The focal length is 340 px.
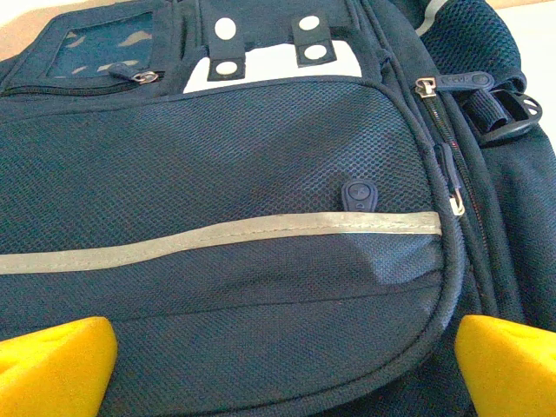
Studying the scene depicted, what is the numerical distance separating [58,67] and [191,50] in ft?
0.362

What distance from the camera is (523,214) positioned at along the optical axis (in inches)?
5.20

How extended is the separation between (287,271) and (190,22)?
24.0 centimetres

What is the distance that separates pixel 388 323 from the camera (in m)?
0.102

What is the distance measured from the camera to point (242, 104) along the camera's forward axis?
168 millimetres

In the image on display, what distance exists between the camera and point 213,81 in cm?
21.7

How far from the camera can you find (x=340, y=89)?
0.558ft

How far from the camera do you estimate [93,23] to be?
29.9 cm

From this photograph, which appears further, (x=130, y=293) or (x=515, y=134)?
(x=515, y=134)

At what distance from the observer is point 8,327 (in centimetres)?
11.7

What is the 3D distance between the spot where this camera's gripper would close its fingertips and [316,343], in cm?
1.3

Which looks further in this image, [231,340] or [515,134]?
[515,134]

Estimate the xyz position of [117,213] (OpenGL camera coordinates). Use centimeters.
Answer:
(-6.4, -0.3, -13.6)

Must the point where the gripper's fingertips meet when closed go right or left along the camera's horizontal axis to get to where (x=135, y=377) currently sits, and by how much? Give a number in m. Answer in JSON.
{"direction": "left", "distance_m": 0.043}

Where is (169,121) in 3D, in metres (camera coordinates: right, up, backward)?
(-0.053, 0.042, -0.167)

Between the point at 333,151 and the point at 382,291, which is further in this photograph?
the point at 333,151

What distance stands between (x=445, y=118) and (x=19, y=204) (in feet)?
0.662

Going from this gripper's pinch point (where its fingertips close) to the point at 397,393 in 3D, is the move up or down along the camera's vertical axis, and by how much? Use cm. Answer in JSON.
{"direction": "down", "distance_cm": 2.4}

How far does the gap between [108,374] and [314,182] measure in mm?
91

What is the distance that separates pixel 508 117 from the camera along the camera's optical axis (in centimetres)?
16.9

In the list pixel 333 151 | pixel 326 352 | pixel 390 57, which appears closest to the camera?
pixel 326 352

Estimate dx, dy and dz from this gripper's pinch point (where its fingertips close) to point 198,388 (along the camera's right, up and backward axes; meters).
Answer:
(-0.024, -0.016, 0.000)

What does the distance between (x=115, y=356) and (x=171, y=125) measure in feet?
0.349

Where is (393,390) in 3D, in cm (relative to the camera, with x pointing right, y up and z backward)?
(3.6, -5.8, -10.6)

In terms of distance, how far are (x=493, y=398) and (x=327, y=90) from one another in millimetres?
140

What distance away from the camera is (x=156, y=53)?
0.252 meters

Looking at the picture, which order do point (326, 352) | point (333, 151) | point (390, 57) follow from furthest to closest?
1. point (390, 57)
2. point (333, 151)
3. point (326, 352)
